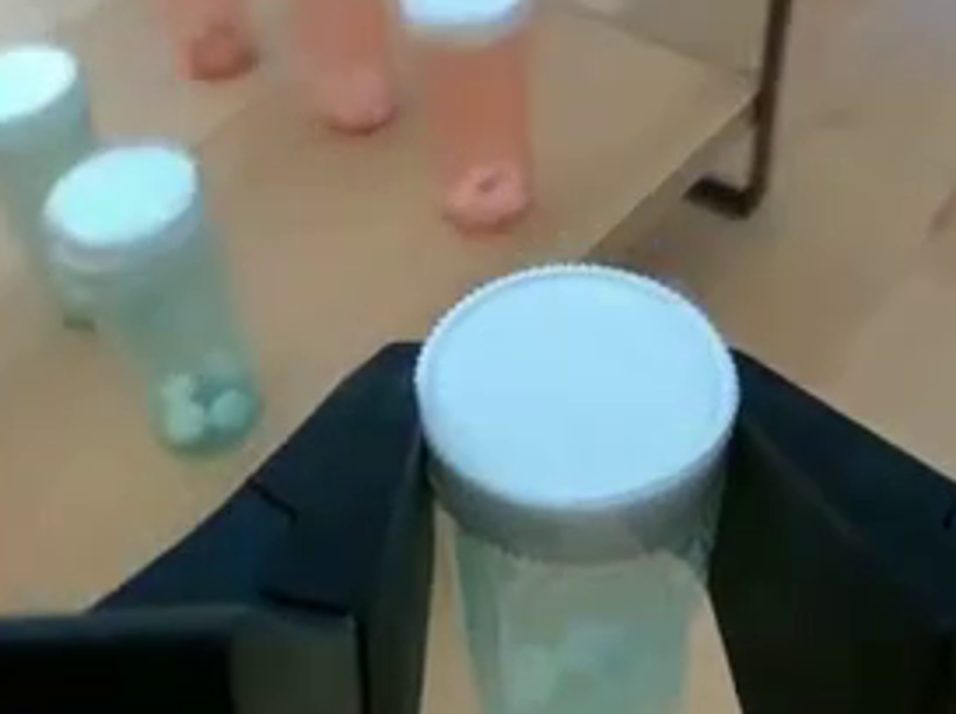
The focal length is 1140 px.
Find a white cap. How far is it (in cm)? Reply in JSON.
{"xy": [576, 365], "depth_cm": 9.3}
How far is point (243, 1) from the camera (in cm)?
32.3
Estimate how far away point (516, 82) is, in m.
0.247
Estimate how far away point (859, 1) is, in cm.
41.3
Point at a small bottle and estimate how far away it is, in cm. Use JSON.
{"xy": [124, 211], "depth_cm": 19.4}
